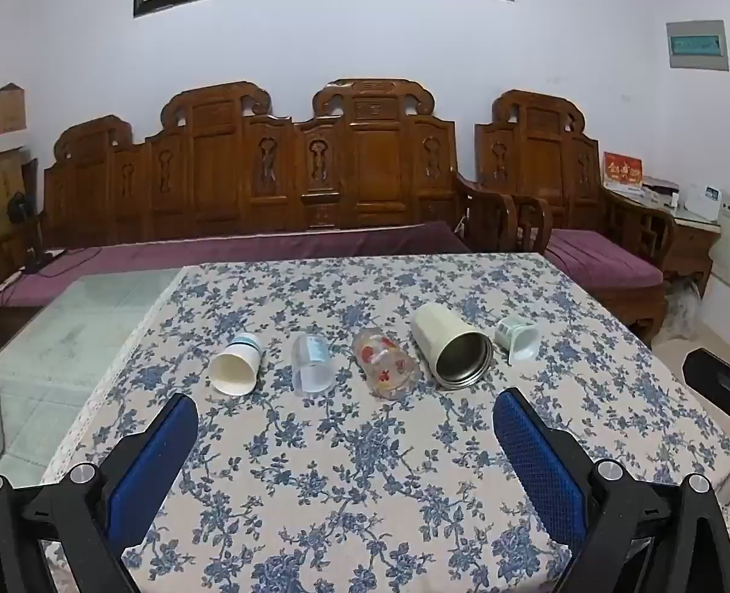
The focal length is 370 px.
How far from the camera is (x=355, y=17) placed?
50.49 inches

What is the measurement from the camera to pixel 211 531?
0.297 metres

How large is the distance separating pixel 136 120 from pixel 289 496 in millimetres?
1792

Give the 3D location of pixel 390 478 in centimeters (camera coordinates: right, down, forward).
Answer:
(3.0, 20.2, 37.4)

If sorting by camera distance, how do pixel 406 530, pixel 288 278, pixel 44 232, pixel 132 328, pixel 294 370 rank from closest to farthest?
pixel 406 530, pixel 294 370, pixel 132 328, pixel 288 278, pixel 44 232

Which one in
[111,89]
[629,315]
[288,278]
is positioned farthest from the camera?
[111,89]

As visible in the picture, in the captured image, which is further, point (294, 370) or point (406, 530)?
point (294, 370)

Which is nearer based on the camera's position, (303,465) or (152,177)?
(303,465)

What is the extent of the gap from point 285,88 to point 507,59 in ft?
3.433

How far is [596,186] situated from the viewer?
5.101 feet

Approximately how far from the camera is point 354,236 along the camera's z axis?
56.03 inches

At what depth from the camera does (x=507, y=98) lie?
144.0cm

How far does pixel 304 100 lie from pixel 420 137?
1.755ft

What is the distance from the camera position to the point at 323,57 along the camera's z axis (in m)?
1.358

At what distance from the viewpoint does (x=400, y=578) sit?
266mm

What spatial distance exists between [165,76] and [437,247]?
1454 mm

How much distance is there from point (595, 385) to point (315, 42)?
160.6cm

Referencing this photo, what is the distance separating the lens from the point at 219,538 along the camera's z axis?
0.958 ft

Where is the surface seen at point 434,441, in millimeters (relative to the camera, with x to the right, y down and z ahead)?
(86, 177, 421)

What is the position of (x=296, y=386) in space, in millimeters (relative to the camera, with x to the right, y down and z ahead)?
(-94, 126, 495)

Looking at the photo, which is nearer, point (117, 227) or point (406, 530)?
point (406, 530)

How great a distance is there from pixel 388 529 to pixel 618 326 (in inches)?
24.34

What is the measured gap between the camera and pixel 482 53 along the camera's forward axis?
1.372 meters
